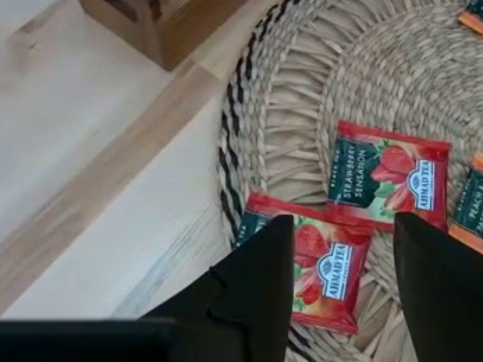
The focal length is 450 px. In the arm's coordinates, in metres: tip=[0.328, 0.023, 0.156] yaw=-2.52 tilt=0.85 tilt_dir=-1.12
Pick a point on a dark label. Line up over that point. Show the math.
Dark label: pixel (357, 158)
Spot straight below the gripper: (270, 323)
Offset right in the image ~ 0.048 m
Offset up in the image ~ 0.097 m
Image right, in the arm's axes = (cos(yaw), sin(yaw)) = (cos(-2.52), sin(-2.52)) = (-0.813, -0.582)
Image up, in the arm's axes = (-sin(yaw), cos(yaw)) = (0.582, -0.813)
Move = offset right * image right + offset up * image up = 0.048 * (-0.813, -0.582) + 0.097 * (0.582, -0.813) = (0.017, -0.107) m
Target = tip + move = (0.328, 0.023) + (0.017, -0.107) = (0.345, -0.084) m
Length of the move = sqrt(0.017**2 + (-0.107)**2) = 0.108 m
Already lined up (within 0.02 m)? 0.108 >= 0.02, so no
